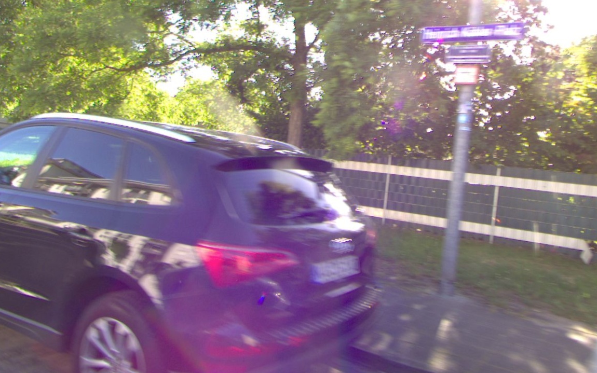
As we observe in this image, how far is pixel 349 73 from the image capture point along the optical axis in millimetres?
6287

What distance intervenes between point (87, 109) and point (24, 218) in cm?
806

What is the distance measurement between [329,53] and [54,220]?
3.91 meters

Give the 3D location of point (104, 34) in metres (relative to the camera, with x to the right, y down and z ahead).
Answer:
(-3.51, -2.68, 9.70)

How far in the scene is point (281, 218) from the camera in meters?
2.90

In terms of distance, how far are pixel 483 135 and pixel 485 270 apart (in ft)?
13.4

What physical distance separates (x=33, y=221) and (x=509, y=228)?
9.15m

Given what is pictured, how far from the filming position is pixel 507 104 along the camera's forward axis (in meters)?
10.8

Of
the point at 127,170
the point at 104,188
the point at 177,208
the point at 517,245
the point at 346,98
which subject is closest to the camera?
the point at 177,208

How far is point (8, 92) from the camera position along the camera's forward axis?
13291 mm

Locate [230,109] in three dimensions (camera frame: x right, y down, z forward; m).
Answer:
(-1.79, -1.99, 14.04)

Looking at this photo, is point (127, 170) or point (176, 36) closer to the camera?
point (127, 170)

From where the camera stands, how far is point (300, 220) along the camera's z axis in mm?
2922

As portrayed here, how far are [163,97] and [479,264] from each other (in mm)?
13435

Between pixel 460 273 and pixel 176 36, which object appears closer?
pixel 460 273

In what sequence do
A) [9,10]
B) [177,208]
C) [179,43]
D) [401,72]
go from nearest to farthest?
[177,208] → [401,72] → [179,43] → [9,10]

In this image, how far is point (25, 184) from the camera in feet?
11.4

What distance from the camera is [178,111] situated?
52.5 feet

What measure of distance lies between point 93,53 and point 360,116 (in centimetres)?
624

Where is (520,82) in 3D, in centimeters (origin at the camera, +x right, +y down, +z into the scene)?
(516, -232, 1142)

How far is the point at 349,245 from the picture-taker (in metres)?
3.11

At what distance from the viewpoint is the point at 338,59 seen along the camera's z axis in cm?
612

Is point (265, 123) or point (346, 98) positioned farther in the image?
point (265, 123)
